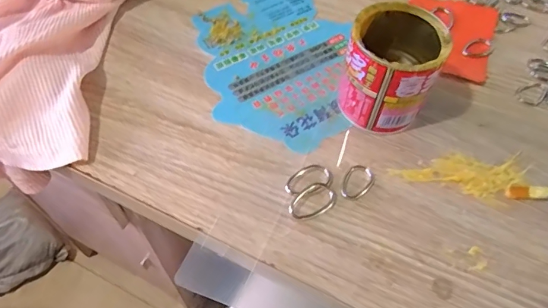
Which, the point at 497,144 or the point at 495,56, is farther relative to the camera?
the point at 495,56

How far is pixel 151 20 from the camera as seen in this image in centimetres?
37.7

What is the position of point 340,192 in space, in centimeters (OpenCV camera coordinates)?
(4.6, 2.6, 29.2)

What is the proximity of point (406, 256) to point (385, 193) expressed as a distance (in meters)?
0.045

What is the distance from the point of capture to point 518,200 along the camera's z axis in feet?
0.958

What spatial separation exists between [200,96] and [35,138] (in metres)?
0.120

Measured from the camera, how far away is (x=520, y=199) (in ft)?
0.958

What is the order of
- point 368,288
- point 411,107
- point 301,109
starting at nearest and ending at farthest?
point 368,288
point 411,107
point 301,109

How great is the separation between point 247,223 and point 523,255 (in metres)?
0.177

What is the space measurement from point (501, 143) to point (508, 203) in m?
0.049

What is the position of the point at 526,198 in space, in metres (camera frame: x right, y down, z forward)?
(0.172, 0.031, 0.291)

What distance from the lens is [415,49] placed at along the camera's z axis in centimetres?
30.6

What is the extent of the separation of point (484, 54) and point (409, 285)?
0.220 m

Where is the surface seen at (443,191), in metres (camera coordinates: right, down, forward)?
(0.117, 0.026, 0.294)

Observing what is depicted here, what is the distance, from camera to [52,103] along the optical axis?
1.008 ft

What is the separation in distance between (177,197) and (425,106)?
0.200 m

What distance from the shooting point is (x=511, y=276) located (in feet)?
0.867

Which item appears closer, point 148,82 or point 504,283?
point 504,283

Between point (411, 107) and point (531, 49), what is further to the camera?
point (531, 49)

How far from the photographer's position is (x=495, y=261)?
27.0 cm

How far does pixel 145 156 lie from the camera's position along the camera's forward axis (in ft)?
0.985

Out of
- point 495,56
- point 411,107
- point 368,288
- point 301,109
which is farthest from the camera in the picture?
point 495,56

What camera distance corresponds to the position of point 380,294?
0.845 feet
